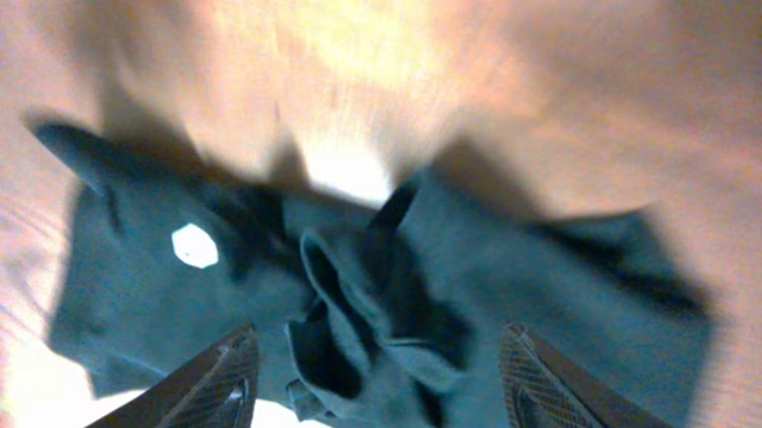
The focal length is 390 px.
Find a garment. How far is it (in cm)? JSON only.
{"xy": [379, 293], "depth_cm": 19.3}
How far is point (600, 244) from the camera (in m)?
0.209
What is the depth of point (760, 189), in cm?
19.1
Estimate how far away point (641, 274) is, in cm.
20.6
